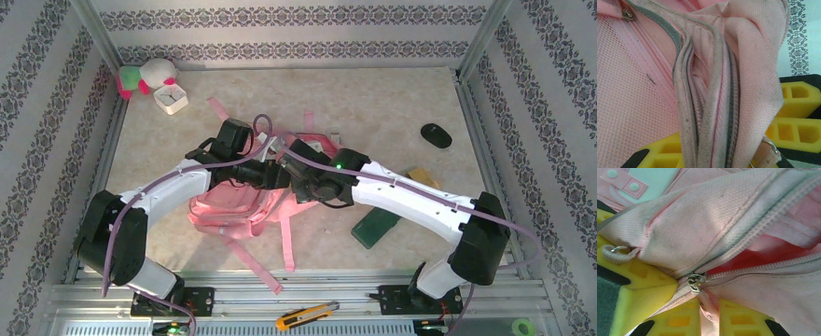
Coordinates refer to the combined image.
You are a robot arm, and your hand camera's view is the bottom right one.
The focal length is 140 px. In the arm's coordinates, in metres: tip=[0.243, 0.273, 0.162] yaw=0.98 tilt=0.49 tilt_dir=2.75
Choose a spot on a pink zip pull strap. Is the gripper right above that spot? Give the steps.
Pink zip pull strap: pixel (707, 309)
Spot straight below the gripper: (709, 305)
Offset right in the picture: about -0.001 m
Offset up in the picture: about -0.002 m
Picture right, in the arm's axes = (cos(yaw), sin(yaw)) = (cos(0.98), sin(0.98)) = (0.557, 0.830)
Picture up, in the arm's axes = (-sin(yaw), cos(yaw)) = (-0.830, 0.557)
Move = offset right * picture right + offset up * picture up = -0.001 * (0.557, 0.830) + (-0.002) * (-0.830, 0.557) = (0.001, -0.002) m
Goal = tip + move = (0.243, 0.273) + (0.001, -0.002) = (0.244, 0.271) m
Length of the move = sqrt(0.001^2 + (-0.002)^2) = 0.002 m
Lined up (within 0.02 m)? 0.002 < 0.02, so yes
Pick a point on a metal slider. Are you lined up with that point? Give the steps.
Metal slider: pixel (696, 282)
Spot straight below the gripper: (709, 305)
Offset right in the picture: about -0.006 m
Offset up in the picture: about 0.019 m
Picture right, in the arm's axes = (cos(yaw), sin(yaw)) = (cos(0.98), sin(0.98)) = (0.557, 0.830)
Picture up, in the arm's axes = (-sin(yaw), cos(yaw)) = (-0.830, 0.557)
Move = offset right * picture right + offset up * picture up = -0.006 * (0.557, 0.830) + 0.019 * (-0.830, 0.557) = (-0.019, 0.006) m
Goal = tip + move = (0.243, 0.273) + (-0.019, 0.006) = (0.224, 0.279) m
Length of the move = sqrt((-0.019)^2 + 0.006^2) = 0.01992 m
Lined up (within 0.02 m)? 0.01992 < 0.02, so yes
